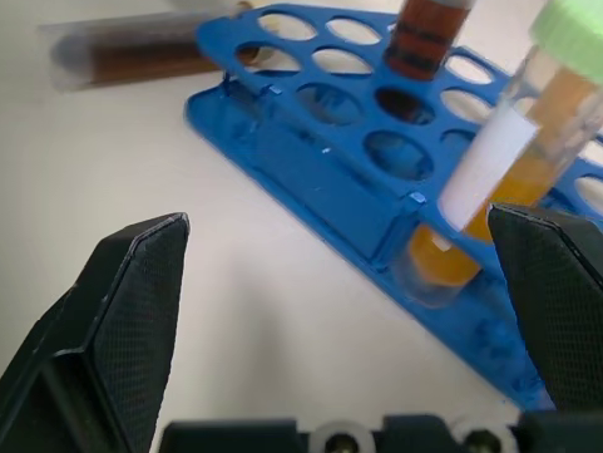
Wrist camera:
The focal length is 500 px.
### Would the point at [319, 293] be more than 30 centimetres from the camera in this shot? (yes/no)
No.

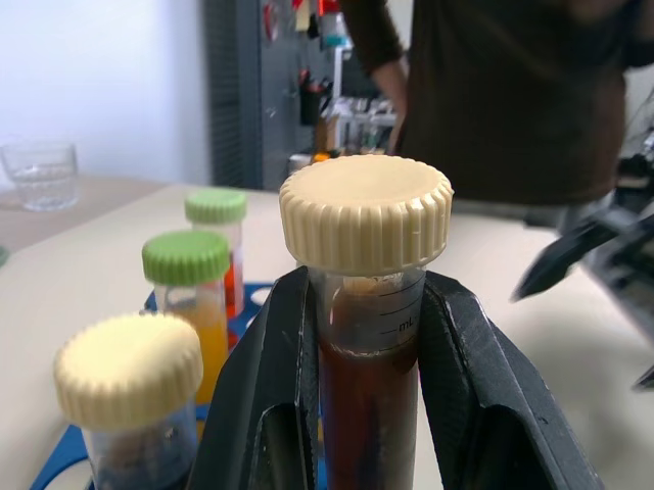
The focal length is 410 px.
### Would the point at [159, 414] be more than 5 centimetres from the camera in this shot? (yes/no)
Yes.

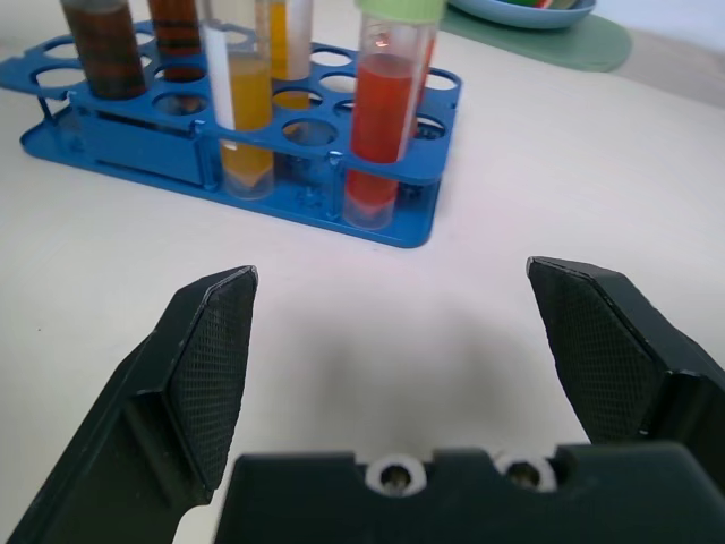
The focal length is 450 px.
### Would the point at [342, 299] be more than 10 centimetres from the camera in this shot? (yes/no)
Yes.

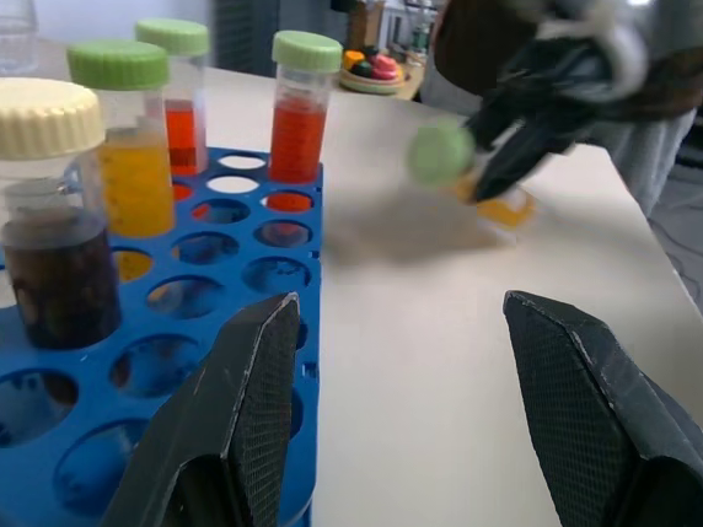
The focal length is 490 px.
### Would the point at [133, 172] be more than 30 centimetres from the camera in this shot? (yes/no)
No.

